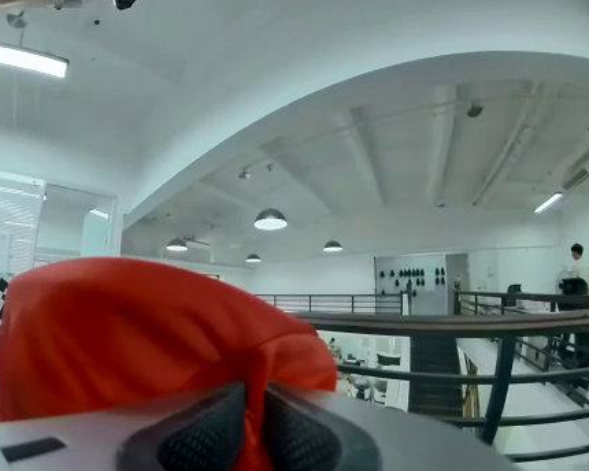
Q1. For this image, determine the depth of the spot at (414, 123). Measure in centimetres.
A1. Somewhere near 337.8 centimetres.

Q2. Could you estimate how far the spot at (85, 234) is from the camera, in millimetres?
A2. Close to 1900 millimetres.

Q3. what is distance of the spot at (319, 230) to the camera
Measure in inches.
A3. The depth is 285.1 inches.

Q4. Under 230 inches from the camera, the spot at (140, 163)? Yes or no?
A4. yes

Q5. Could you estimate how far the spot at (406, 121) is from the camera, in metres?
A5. It's about 3.336 metres away.

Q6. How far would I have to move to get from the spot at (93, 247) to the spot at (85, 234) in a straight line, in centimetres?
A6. Best guess: 20.7 centimetres.

